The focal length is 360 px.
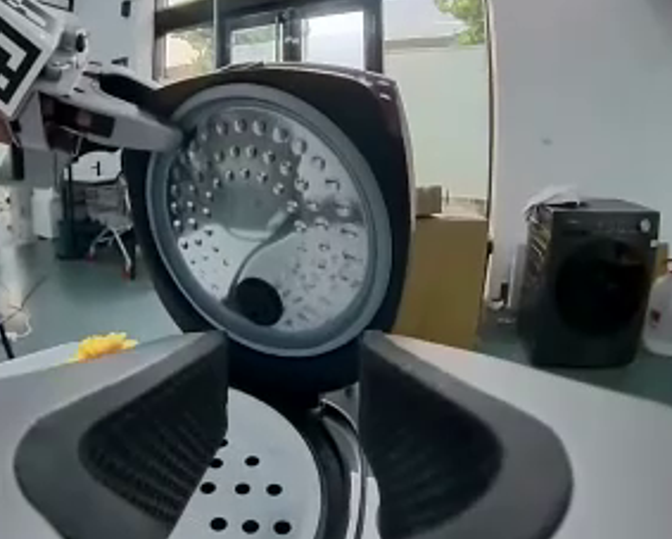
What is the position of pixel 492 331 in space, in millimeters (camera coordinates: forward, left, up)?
(2443, -1046, -442)

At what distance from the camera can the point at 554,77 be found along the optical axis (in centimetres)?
218.8

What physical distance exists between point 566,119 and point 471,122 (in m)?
0.735

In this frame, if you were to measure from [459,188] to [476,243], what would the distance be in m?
1.283

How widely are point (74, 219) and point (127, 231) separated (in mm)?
958

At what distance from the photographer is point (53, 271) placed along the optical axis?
295.0 centimetres

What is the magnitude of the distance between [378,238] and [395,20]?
314.5 cm

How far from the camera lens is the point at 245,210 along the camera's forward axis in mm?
293

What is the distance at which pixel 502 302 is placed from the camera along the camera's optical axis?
9.095 feet

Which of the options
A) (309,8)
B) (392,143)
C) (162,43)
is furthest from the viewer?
(162,43)

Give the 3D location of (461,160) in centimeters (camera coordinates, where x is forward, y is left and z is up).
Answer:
(281.9, -105.3, 85.2)

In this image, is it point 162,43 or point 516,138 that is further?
point 162,43

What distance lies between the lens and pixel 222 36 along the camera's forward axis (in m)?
3.011

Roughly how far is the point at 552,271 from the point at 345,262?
6.246ft

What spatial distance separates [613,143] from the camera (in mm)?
2215

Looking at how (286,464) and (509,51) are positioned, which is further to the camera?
(509,51)

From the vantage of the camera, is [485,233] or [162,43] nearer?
[485,233]

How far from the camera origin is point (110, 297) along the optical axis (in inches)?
102.14

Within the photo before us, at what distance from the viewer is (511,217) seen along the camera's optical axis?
263.1 centimetres

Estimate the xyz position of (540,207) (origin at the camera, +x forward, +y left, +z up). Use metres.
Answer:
(1.907, -1.150, 0.293)

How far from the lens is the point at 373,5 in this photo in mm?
2543

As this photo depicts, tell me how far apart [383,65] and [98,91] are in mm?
3031

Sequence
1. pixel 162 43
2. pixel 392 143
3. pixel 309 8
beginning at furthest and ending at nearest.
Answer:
pixel 162 43 > pixel 309 8 > pixel 392 143
